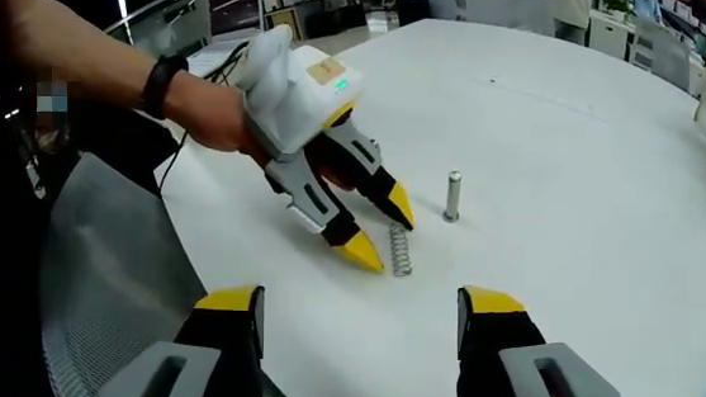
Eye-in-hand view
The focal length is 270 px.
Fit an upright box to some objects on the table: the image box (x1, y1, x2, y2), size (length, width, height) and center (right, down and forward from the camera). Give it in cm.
1. metal pin: [442, 171, 461, 222]; [1.3, 0.8, 5.7]; [9.4, 0.3, 24.3] cm

